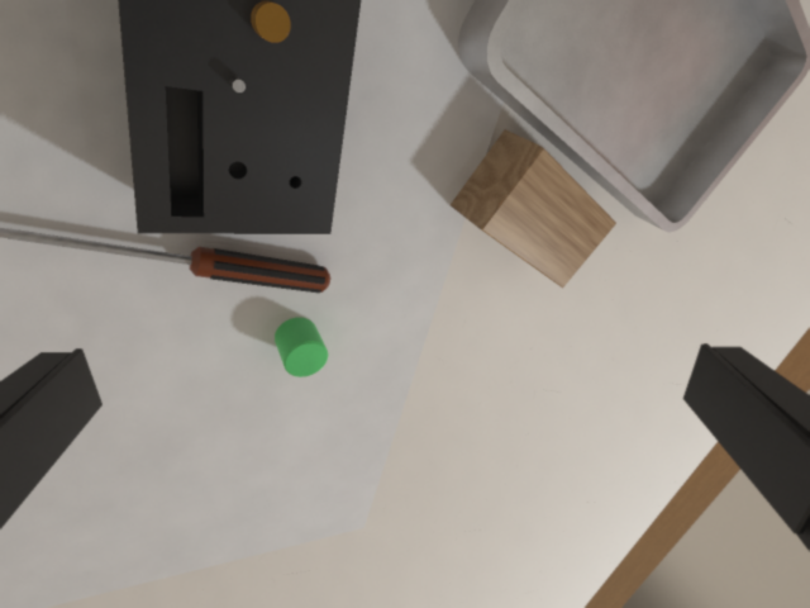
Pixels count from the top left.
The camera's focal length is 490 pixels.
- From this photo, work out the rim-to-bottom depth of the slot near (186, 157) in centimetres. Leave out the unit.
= 2.3
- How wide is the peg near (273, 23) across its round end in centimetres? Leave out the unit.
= 1.2
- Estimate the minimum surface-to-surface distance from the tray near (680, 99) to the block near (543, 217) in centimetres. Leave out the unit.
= 1.1
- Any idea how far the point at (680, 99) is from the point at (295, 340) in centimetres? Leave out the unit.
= 31.2
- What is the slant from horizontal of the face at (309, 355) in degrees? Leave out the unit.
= 0
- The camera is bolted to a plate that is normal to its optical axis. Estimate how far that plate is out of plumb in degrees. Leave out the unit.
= 48
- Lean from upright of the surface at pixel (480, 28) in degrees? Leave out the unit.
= 0
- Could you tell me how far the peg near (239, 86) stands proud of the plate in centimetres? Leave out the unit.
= 0.7
